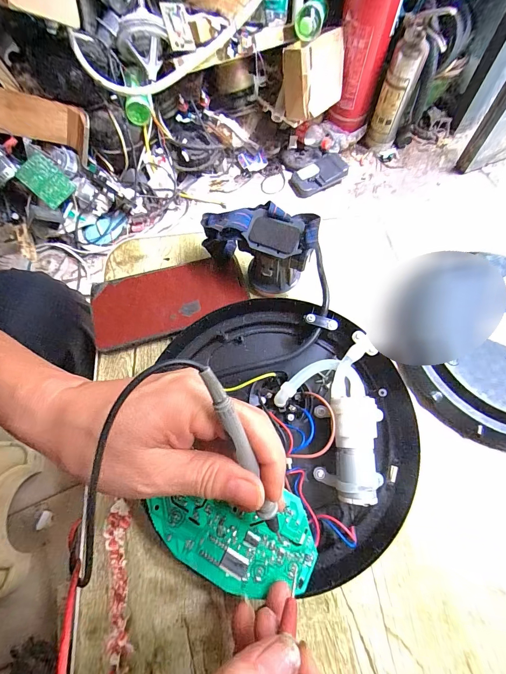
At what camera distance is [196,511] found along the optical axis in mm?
234

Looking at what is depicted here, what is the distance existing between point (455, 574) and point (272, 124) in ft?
3.794

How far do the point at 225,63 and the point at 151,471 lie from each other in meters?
1.075

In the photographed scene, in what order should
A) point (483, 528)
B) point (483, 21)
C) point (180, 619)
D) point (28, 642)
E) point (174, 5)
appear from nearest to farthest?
point (180, 619), point (483, 528), point (28, 642), point (174, 5), point (483, 21)

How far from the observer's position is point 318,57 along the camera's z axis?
0.900 meters

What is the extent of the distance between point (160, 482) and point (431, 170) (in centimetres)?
127.6

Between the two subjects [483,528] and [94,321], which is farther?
[94,321]

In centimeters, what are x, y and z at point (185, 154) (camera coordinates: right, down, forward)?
(-20.9, -56.6, 99.6)

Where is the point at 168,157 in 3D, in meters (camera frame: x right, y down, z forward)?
(-0.267, -0.568, 1.017)

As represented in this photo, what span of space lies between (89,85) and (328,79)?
0.702 m

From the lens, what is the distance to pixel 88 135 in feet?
2.987

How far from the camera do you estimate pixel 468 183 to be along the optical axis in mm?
1059

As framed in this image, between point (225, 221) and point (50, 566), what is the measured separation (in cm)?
78.7

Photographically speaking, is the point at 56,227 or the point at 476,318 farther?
the point at 56,227

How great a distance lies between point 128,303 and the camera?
0.341 m

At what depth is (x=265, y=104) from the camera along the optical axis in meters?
0.983

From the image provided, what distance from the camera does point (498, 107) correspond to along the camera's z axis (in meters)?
0.895

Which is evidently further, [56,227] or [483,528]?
[56,227]

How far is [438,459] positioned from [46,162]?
1138 mm

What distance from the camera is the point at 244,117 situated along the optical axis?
3.283ft

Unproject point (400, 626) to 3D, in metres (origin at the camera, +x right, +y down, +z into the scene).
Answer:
(0.110, 0.216, 0.239)

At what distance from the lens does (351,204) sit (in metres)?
1.100

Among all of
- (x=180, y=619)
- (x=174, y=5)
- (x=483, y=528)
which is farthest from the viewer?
(x=174, y=5)
